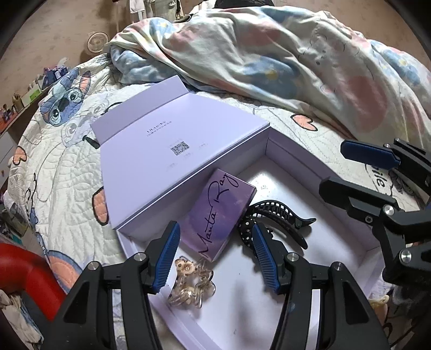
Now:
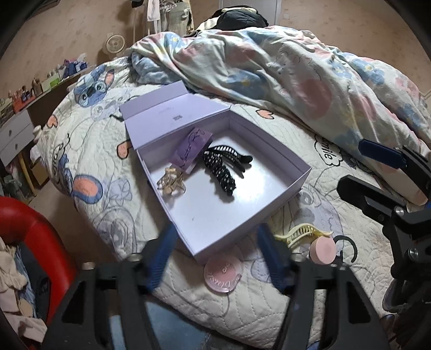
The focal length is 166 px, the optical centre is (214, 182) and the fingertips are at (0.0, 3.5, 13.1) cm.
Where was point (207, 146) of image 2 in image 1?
[244, 210]
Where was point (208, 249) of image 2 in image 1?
out of view
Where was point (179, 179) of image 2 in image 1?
[203, 282]
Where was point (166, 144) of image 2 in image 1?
[168, 208]
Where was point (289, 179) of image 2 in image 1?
[360, 246]
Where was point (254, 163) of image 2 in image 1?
[315, 222]
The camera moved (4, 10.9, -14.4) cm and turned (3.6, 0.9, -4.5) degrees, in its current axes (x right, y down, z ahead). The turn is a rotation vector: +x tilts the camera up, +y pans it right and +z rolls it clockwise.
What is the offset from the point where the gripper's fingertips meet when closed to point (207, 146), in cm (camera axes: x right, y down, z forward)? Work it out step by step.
Match in image 1: (244, 210)
Lens distortion: small
Corrected for the turn = (244, 210) rotated by (-3.6, -0.9, 4.5) degrees = (239, 223)
Disparity in y = 223 - 146 = 77 px
Pixels from centre = 223 - 182 = 41 px
Depth = (focal length * move down - pixels from centre * move ahead) / disparity = (166 * 10.9 - 41 * (-14.4)) / 77 = (1809.4 - (-590.4)) / 77 = 2399.8 / 77 = 31.2 cm
Right of the camera ≈ -1.5 cm
Down from the camera ≈ -6.9 cm
From the fingertips = (right, down, depth) - fingertips = (-1.5, -6.9, 31.2) - (0.0, 3.5, 13.1) = (-1.5, -10.4, 18.1) cm
Between the fingers? no
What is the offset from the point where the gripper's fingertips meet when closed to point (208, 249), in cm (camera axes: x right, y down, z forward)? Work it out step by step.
Match in image 1: out of view, so can't triangulate
Depth by eye ≈ 18.0 cm
Right of the camera ≈ -0.8 cm
Down from the camera ≈ 7.8 cm
From the fingertips = (right, down, depth) - fingertips = (-0.8, 7.8, 18.0) - (0.0, 3.5, 13.1) = (-0.8, 4.3, 4.9) cm
Between the fingers? no
